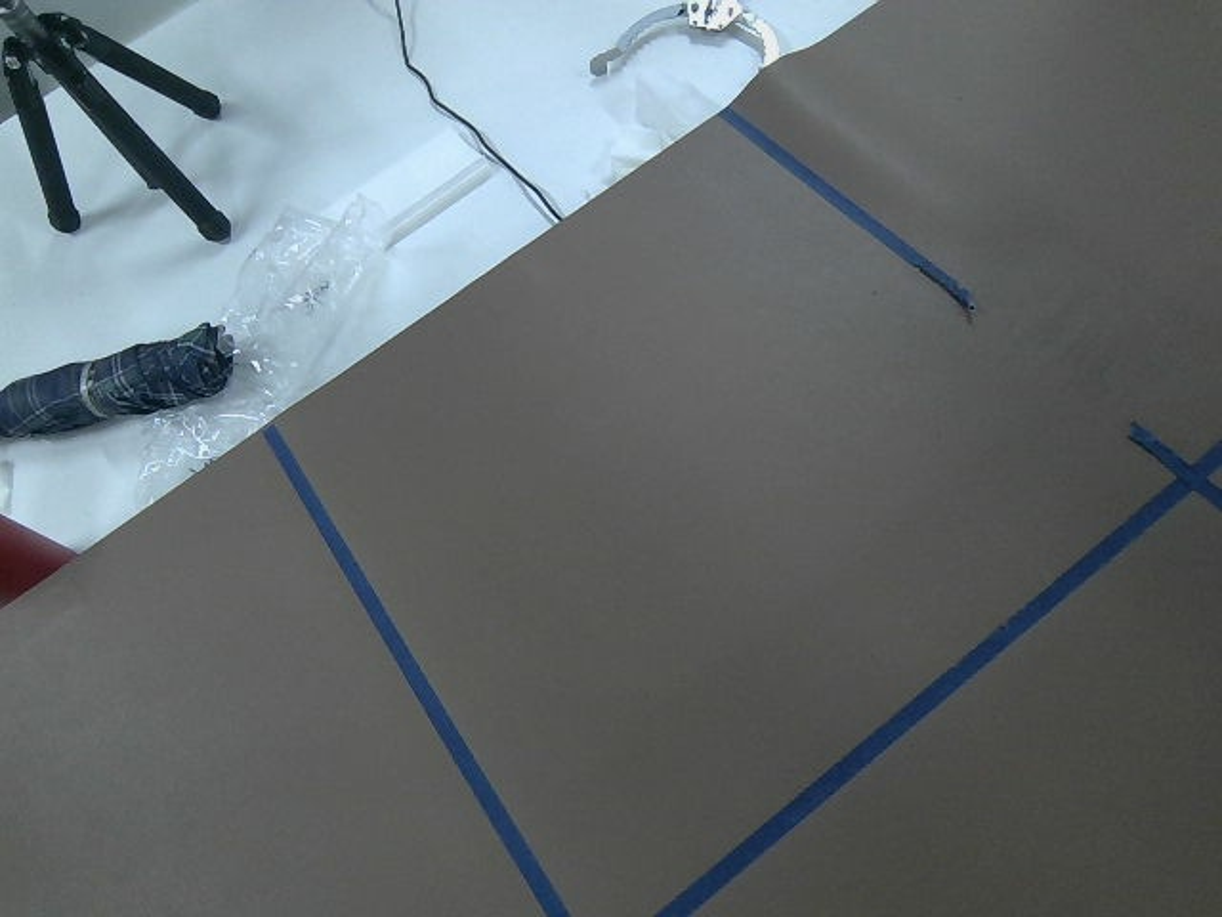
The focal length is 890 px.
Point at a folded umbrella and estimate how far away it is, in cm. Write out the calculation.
Pixel: (115, 383)
Edge pixels: (106, 356), (125, 417)
Apparent size = √((125 - 106)² + (417 - 356)²) = 64 px
Real size ≈ 5.2 cm
Depth = focal length · real size / apparent size = 890 · 5.2 / 64 = 72.3 cm
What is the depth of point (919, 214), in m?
0.587
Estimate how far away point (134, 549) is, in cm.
58.6
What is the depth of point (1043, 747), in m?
0.434
